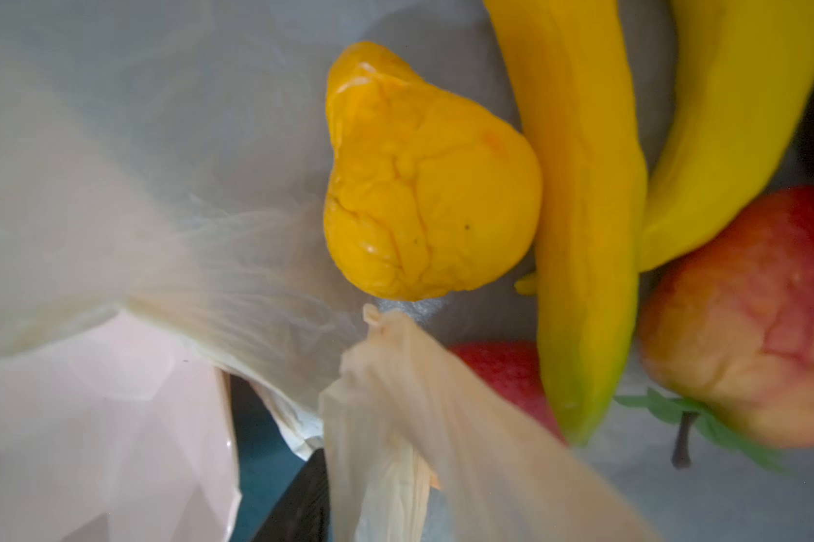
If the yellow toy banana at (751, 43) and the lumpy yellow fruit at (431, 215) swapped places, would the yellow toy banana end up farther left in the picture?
yes
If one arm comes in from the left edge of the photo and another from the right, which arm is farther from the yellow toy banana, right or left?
left
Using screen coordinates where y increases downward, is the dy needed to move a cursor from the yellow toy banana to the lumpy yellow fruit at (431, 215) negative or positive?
positive
